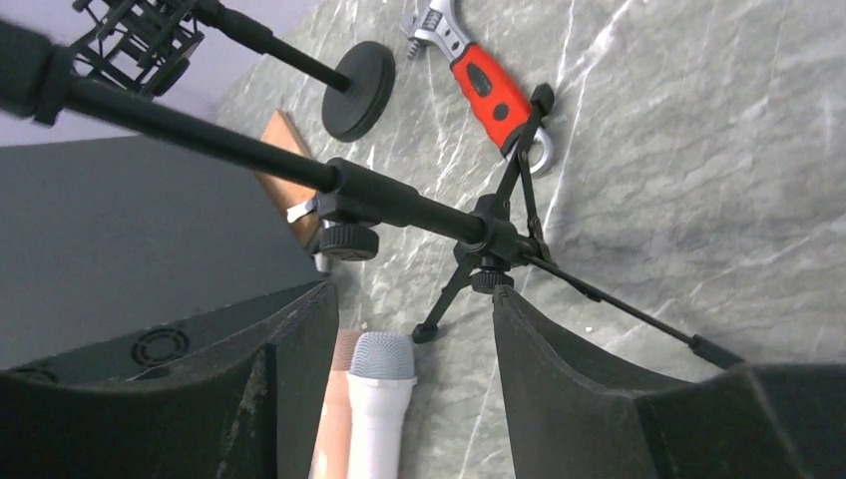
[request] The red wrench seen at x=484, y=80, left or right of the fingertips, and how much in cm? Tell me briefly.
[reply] 4.4 centimeters right.
